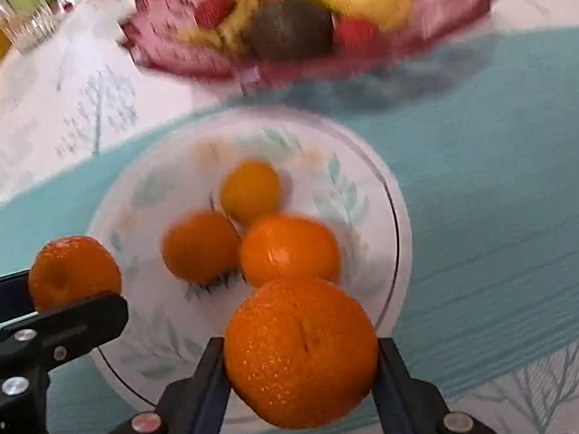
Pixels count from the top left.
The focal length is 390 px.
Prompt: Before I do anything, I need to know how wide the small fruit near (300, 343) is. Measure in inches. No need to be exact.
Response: Probably around 2 inches.

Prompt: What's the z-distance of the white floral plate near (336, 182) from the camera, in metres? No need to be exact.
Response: 0.22 metres, roughly.

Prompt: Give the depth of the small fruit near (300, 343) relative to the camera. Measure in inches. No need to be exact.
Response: 4 inches, roughly.

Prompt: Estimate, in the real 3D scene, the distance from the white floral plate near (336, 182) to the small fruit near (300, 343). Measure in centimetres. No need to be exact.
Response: approx 14 centimetres

